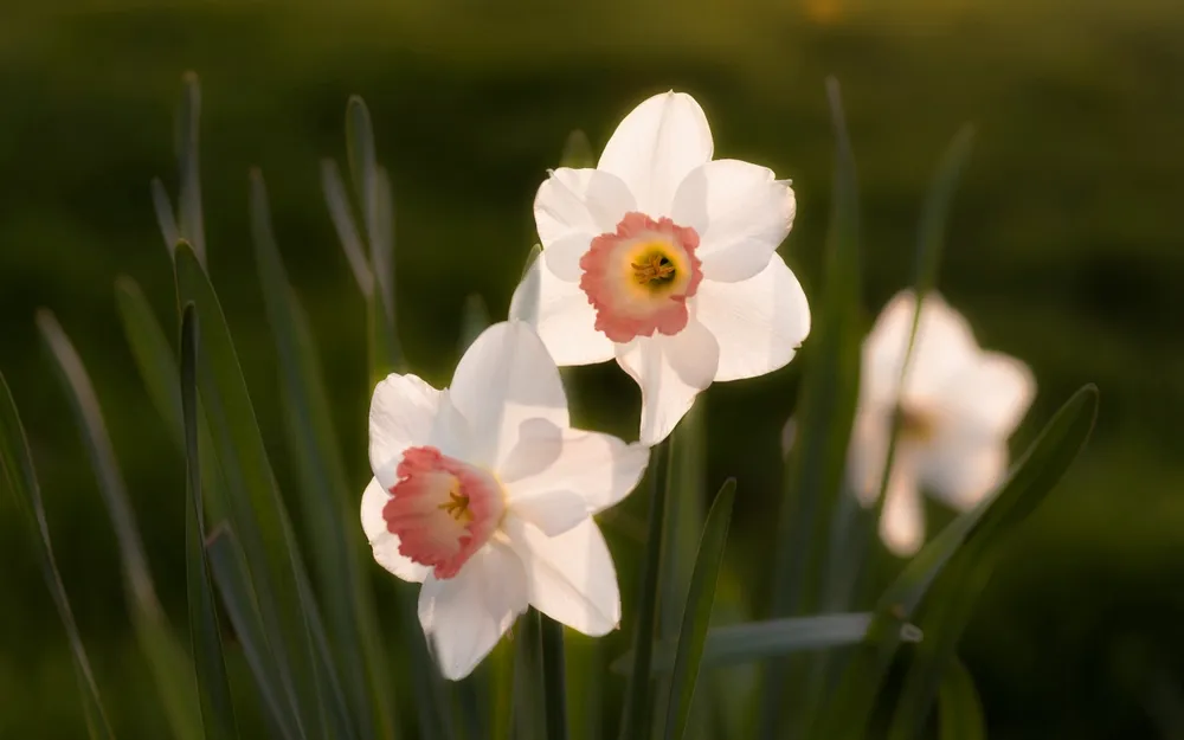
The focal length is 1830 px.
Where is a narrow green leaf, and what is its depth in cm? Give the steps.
Location: (770, 641)
Edge pixels: (613, 662), (914, 626)
Span in the image = sqrt((914 - 613)**2 + (662 - 626)**2) = 303 px
Actual span ~ 9.4 cm
Depth = focal length * actual span / span in the image = 1830 * 9.4 / 303 = 56.8 cm
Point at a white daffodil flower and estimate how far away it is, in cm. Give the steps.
Location: (667, 262)
Edge pixels: (629, 115), (693, 401)
Span in the image = sqrt((693 - 629)**2 + (401 - 115)**2) = 293 px
Actual span ~ 8.3 cm
Depth = focal length * actual span / span in the image = 1830 * 8.3 / 293 = 51.8 cm
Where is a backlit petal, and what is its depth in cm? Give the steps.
Location: (572, 467)
Edge pixels: (503, 467), (644, 468)
Span in the image = sqrt((644 - 503)**2 + (468 - 467)**2) = 141 px
Actual span ~ 3.8 cm
Depth = focal length * actual span / span in the image = 1830 * 3.8 / 141 = 49.3 cm
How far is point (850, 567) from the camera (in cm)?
72.4
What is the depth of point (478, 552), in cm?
50.4
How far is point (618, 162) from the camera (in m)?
0.524
